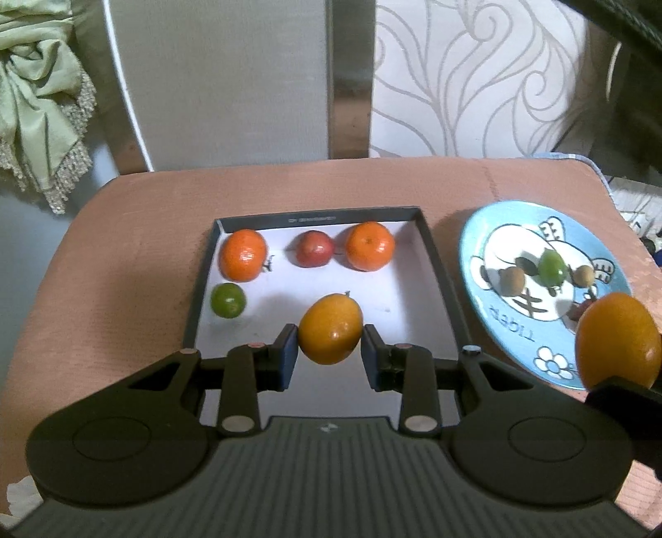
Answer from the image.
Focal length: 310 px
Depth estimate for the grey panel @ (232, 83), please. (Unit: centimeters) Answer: 33.8
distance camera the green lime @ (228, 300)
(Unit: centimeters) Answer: 21.7
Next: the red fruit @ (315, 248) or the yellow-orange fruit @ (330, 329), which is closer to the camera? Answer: yellow-orange fruit
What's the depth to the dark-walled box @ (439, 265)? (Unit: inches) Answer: 8.6
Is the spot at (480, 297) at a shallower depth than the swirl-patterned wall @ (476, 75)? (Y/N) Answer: Y
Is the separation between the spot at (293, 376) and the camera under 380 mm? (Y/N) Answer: Y
